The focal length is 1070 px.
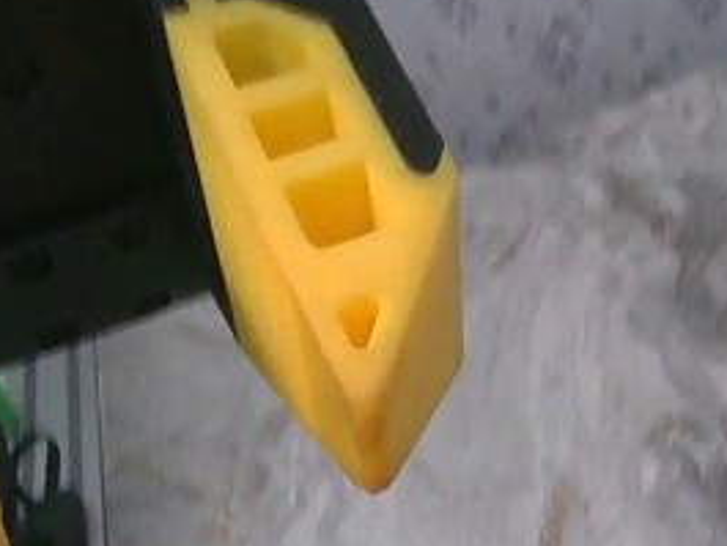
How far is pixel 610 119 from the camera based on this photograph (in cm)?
72.8

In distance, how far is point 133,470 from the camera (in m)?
0.59

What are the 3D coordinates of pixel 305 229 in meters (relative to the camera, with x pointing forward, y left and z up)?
(0.132, 0.007, 0.005)

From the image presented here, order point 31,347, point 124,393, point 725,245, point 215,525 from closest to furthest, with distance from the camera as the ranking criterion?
point 31,347 → point 215,525 → point 725,245 → point 124,393

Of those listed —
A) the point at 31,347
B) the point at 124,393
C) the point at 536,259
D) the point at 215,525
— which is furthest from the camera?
the point at 124,393

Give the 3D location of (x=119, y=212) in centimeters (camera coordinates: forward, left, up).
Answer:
(17.7, 3.8, 0.9)

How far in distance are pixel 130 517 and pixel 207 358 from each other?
0.414ft

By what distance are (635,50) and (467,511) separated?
1.427 feet

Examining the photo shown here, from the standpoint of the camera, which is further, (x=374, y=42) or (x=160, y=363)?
(x=160, y=363)

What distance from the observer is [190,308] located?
2.348 ft

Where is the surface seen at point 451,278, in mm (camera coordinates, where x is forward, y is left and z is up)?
(132, -11, -1)

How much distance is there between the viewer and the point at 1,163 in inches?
6.57

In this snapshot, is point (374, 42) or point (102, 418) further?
point (102, 418)

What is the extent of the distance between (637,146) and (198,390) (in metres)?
0.31

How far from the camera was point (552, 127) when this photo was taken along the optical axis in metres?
0.76

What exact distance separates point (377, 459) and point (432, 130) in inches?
1.66

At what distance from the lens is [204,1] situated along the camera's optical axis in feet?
0.47

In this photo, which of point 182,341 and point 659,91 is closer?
point 182,341

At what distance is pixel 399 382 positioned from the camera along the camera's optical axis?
120 millimetres

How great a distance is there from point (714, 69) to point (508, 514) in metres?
0.40

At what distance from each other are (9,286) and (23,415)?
0.53 m

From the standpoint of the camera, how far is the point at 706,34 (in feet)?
2.59

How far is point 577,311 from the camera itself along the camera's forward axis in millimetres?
568
